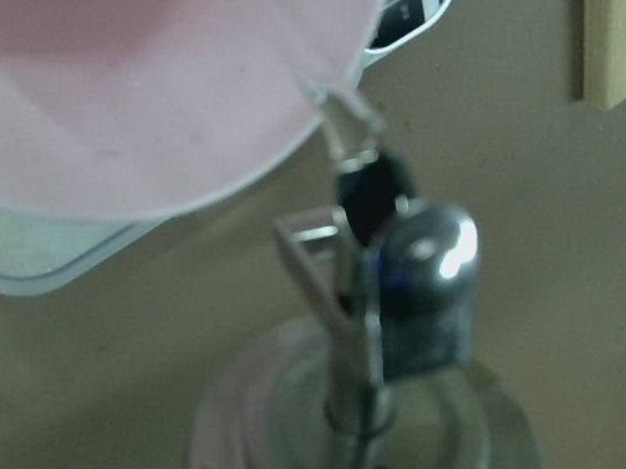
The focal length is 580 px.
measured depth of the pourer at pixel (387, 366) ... 0.12 m
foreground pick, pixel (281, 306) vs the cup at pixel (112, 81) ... The cup at pixel (112, 81)
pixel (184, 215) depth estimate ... 0.24 m
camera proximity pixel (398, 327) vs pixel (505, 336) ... Pixel (398, 327)
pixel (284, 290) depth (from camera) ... 0.30 m
